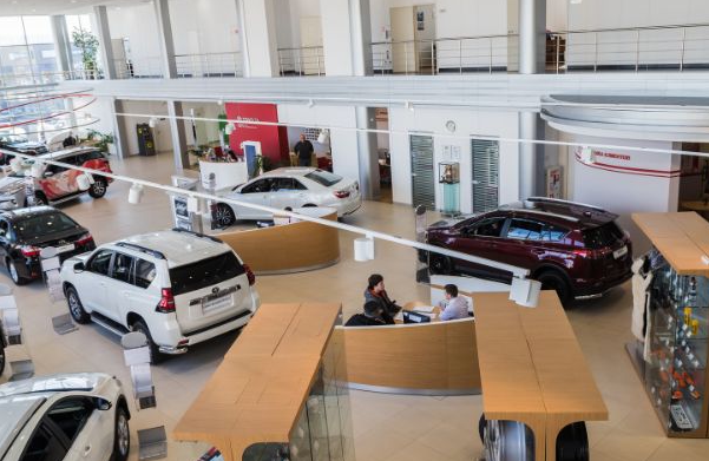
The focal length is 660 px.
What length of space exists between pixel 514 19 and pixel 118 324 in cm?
1146

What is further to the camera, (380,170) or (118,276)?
(380,170)

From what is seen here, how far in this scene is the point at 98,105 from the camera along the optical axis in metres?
30.7

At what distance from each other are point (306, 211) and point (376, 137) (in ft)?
16.5

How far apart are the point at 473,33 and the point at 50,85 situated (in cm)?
2212

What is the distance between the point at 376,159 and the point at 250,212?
404cm

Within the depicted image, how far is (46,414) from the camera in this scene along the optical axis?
5.94 metres

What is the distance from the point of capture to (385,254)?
13528mm

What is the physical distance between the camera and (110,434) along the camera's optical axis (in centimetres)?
665

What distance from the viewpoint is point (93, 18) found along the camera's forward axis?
1149 inches

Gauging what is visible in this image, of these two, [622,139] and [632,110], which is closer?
[632,110]

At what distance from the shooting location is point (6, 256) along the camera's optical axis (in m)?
13.0

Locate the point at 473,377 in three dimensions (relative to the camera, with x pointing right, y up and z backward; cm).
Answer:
(140, -174, -780)

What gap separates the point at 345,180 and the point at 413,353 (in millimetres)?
8480

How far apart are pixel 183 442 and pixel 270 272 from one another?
8139mm

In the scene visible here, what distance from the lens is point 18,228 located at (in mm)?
13026

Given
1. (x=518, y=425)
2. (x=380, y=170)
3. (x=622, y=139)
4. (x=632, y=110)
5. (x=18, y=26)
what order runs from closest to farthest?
(x=518, y=425)
(x=632, y=110)
(x=622, y=139)
(x=380, y=170)
(x=18, y=26)

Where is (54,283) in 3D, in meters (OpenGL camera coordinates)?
(-4.79, -0.85, -10.62)

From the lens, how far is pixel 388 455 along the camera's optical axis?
683cm

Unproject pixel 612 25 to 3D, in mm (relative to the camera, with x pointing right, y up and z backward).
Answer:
(5461, 4338, -14021)

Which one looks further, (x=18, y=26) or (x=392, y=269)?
(x=18, y=26)

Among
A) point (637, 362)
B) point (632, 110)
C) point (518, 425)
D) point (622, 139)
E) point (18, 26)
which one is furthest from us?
point (18, 26)

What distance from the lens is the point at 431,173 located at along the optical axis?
17.0m
